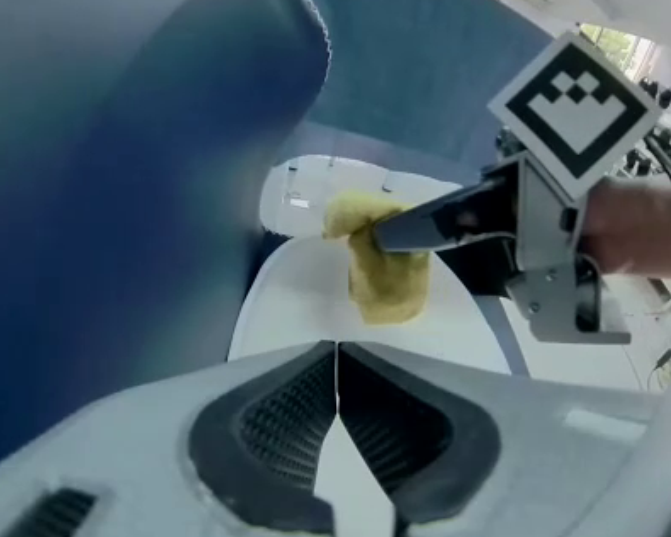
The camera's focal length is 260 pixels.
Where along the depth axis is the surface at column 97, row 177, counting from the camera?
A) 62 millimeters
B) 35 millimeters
A) 62 millimeters
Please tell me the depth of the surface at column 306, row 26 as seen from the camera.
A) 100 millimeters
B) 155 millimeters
B) 155 millimeters
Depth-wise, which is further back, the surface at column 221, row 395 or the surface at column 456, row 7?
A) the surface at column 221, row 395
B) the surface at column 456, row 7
B) the surface at column 456, row 7
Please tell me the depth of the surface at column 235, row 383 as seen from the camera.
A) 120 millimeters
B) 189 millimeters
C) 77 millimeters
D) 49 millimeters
C) 77 millimeters
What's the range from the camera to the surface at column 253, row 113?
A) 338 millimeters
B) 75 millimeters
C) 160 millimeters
C) 160 millimeters
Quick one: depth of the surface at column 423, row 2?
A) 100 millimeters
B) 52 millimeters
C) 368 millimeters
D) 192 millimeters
D) 192 millimeters
